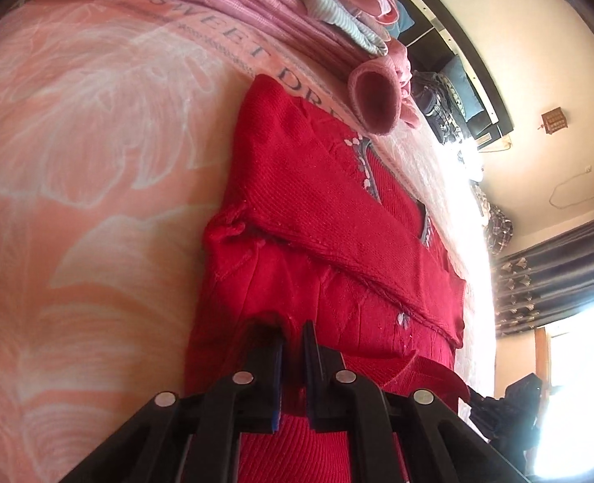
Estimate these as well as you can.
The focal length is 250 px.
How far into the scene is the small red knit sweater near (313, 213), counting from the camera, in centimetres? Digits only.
19.1

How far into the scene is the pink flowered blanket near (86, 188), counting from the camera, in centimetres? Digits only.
9.5

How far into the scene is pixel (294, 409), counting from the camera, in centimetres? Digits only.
10.7

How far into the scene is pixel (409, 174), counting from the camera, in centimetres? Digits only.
42.9

